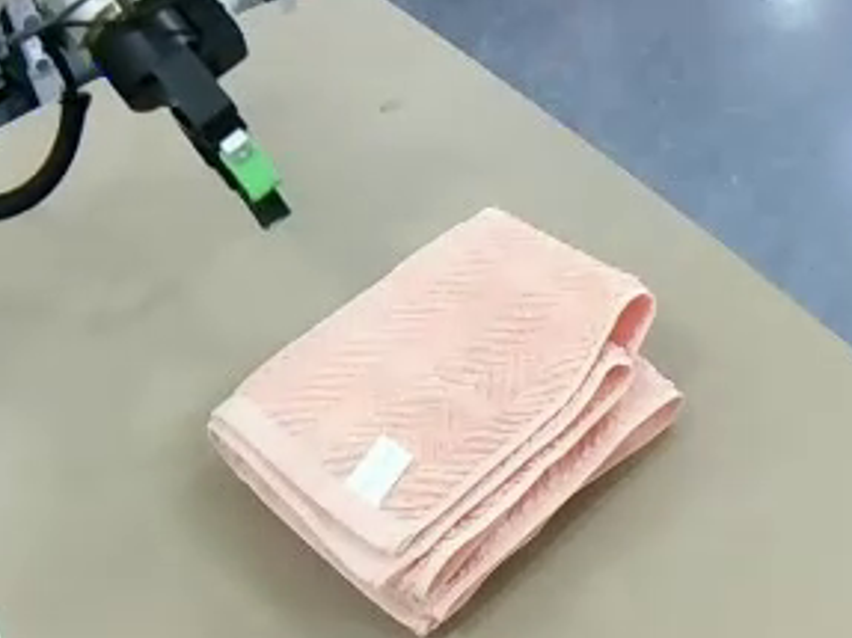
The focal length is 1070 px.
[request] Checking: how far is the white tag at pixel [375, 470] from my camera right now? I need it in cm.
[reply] 62.1 centimeters
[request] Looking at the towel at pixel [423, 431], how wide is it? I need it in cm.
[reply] 26.4 centimeters
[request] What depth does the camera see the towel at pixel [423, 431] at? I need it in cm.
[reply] 63.6 centimeters
